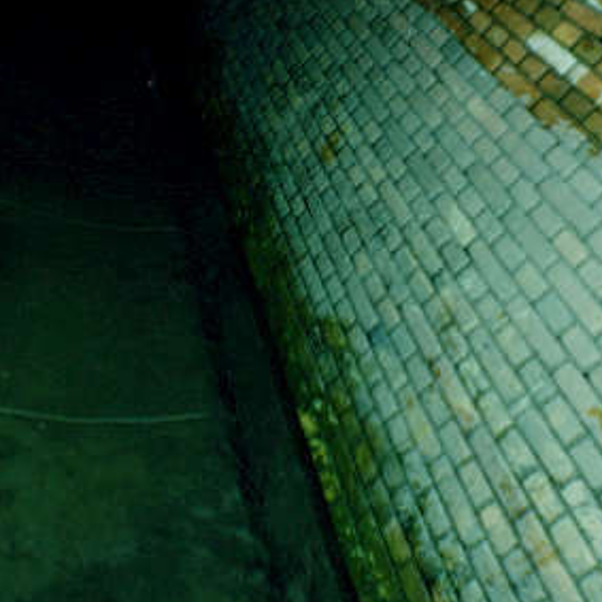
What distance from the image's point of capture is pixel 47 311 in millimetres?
3134

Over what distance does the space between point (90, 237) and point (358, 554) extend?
208 cm

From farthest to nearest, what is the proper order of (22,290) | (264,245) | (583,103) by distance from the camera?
1. (264,245)
2. (22,290)
3. (583,103)

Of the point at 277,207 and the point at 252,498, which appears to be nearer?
the point at 252,498

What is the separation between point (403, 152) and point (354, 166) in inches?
11.9

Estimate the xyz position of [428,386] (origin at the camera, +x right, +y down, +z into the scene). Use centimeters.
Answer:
(49, 30, 265)

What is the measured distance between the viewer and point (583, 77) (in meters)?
2.56

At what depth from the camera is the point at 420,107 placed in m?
3.16

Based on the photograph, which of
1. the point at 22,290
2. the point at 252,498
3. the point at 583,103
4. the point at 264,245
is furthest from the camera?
the point at 264,245

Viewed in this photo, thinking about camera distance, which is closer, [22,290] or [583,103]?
[583,103]

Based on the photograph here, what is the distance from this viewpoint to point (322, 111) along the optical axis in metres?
3.70

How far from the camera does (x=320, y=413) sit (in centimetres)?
299

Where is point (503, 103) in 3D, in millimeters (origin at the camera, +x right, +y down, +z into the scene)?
(870, -858, 2814)

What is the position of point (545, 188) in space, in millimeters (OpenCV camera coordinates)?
(934, -441, 2547)

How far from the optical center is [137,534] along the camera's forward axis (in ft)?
8.60

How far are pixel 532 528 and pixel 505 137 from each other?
4.84 feet

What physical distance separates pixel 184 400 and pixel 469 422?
126 cm

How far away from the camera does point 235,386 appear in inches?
128

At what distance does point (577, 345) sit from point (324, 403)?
111 cm

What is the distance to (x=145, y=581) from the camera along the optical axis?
2521mm

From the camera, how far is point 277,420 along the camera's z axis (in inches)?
118

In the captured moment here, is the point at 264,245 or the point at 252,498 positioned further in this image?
the point at 264,245

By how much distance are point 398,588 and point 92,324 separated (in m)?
1.72
